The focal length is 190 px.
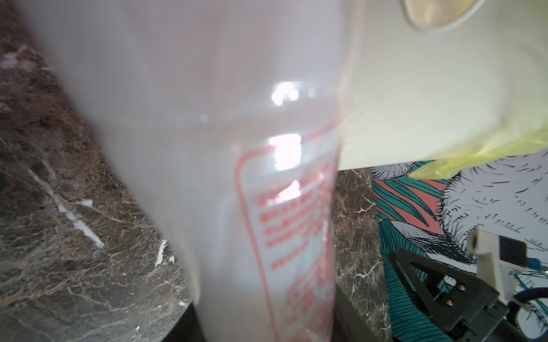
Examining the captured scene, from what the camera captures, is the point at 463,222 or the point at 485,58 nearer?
the point at 485,58

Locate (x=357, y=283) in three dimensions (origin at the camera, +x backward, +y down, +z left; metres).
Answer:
(-0.499, 0.286, -0.230)

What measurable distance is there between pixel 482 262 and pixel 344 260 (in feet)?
0.847

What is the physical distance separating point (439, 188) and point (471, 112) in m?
0.673

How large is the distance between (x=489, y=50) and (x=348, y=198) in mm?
490

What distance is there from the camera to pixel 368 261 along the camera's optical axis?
56.8 centimetres

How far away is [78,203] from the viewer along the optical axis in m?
0.177

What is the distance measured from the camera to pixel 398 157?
0.173 metres

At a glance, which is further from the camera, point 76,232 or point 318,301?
point 76,232

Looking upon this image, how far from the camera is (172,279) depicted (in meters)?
0.217

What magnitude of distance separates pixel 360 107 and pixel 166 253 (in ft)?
0.790

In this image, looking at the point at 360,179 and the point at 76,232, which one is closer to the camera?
the point at 76,232

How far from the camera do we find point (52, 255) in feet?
0.527

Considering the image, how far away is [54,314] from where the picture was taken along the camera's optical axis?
15.6 cm

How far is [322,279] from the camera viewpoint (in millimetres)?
83

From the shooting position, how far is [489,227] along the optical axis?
53.2 cm

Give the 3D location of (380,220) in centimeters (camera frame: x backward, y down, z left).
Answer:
(-73.2, 19.5, -42.6)
